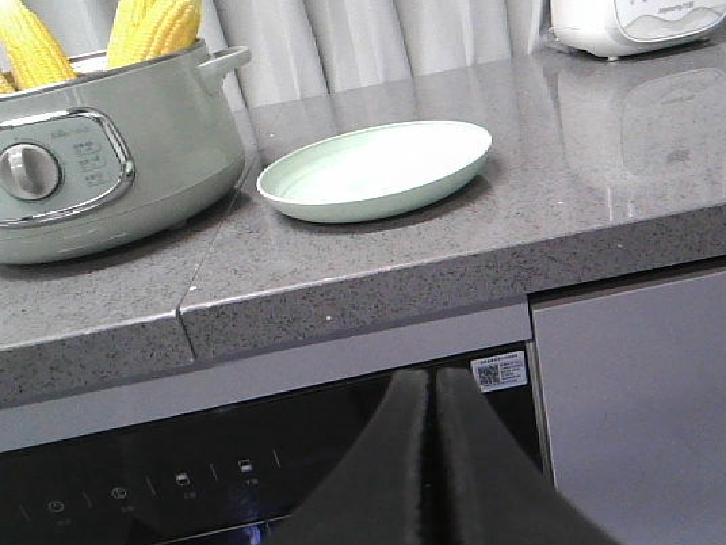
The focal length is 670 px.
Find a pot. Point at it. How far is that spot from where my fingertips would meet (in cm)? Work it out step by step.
Where the fingertips would meet: pixel (433, 422), depth ≈ 12.0 cm
Pot: pixel (115, 153), depth ≈ 49.4 cm
Forward = object depth - fingertip depth = 49.4 - 12.0 = 37.4 cm
Right of the fingertips ≈ -23.1 cm
Down from the fingertips ≈ -10.4 cm
Distance = sqrt(forward^2 + right^2 + down^2) = sqrt(37.4^2 + (-23.1)^2 + (-10.4)^2) = 45.2 cm
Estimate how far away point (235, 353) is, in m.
0.467
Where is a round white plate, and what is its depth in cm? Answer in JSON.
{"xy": [381, 171], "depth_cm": 60.3}
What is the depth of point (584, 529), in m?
0.072
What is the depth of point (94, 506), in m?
0.510
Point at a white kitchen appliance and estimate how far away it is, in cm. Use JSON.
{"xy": [621, 0], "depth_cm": 80.4}
